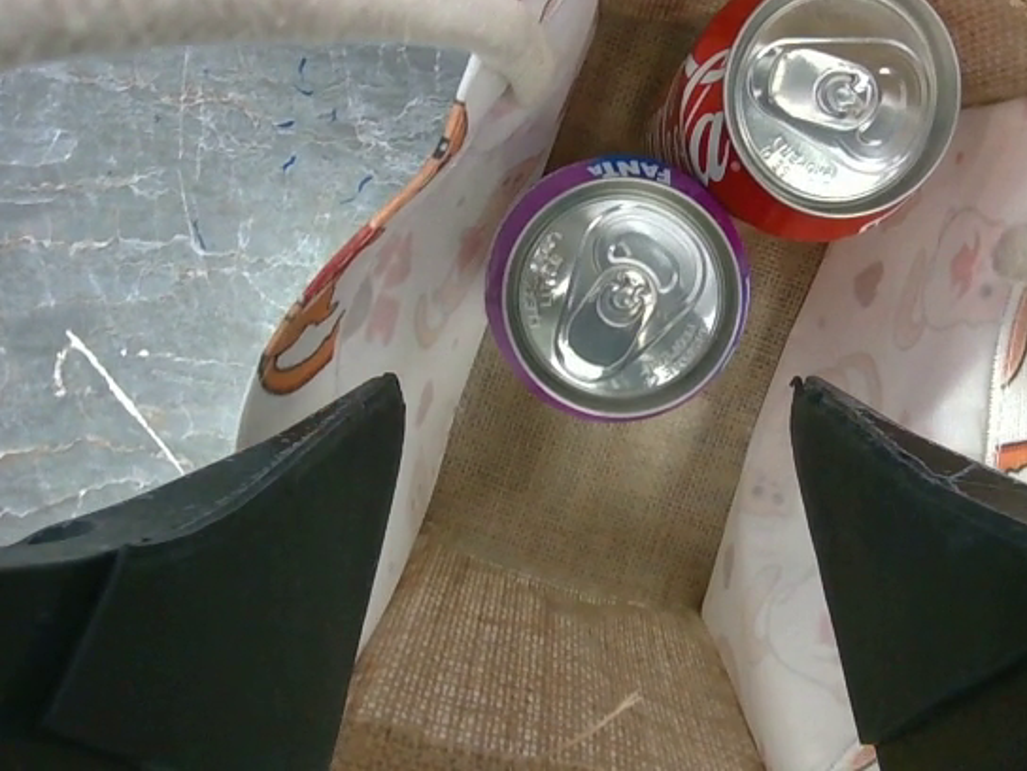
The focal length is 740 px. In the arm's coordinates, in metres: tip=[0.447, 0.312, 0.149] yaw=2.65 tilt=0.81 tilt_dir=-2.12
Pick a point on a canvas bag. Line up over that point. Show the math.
Canvas bag: at (548, 658)
Where the gripper would land: (590, 387)
Gap right in the image ≈ -0.010 m
Gap up in the image ≈ -0.083 m
Image right, in the arm's axes = (cos(yaw), sin(yaw)) = (cos(2.65), sin(2.65)) = (-0.882, 0.472)
Image up, in the arm's axes = (-sin(yaw), cos(yaw)) = (-0.472, -0.882)
Move = gap right × image right + gap up × image up = -0.010 × (-0.882, 0.472) + (-0.083) × (-0.472, -0.882) = (0.048, 0.068) m
Goal = tip + move = (0.447, 0.312) + (0.048, 0.068) = (0.495, 0.380) m
Distance to move = √(0.048² + 0.068²) = 0.083 m
Lined up before moving (within 0.02 m)? 0.083 ≥ 0.02, so no
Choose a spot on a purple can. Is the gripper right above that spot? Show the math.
Purple can: at (618, 295)
Where the gripper would land: (590, 387)
Gap right in the image ≈ 0.006 m
Gap up in the image ≈ 0.020 m
Image right, in the arm's axes = (cos(yaw), sin(yaw)) = (cos(2.65), sin(2.65)) = (-0.882, 0.472)
Image up, in the arm's axes = (-sin(yaw), cos(yaw)) = (-0.472, -0.882)
Move = gap right × image right + gap up × image up = 0.006 × (-0.882, 0.472) + 0.020 × (-0.472, -0.882) = (-0.015, -0.015) m
Goal = tip + move = (0.447, 0.312) + (-0.015, -0.015) = (0.432, 0.297) m
Distance to move = √((-0.015)² + (-0.015)²) = 0.021 m
Lined up (within 0.02 m)? 0.021 ≥ 0.02, so no
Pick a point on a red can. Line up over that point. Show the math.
Red can: at (831, 82)
Where the gripper would land: (590, 387)
Gap right in the image ≈ 0.054 m
Gap up in the image ≈ 0.067 m
Image right, in the arm's axes = (cos(yaw), sin(yaw)) = (cos(2.65), sin(2.65)) = (-0.882, 0.472)
Image up, in the arm's axes = (-sin(yaw), cos(yaw)) = (-0.472, -0.882)
Move = gap right × image right + gap up × image up = 0.054 × (-0.882, 0.472) + 0.067 × (-0.472, -0.882) = (-0.079, -0.034) m
Goal = tip + move = (0.447, 0.312) + (-0.079, -0.034) = (0.368, 0.278) m
Distance to move = √((-0.079)² + (-0.034)²) = 0.086 m
Lined up before moving (within 0.02 m)? 0.086 ≥ 0.02, so no
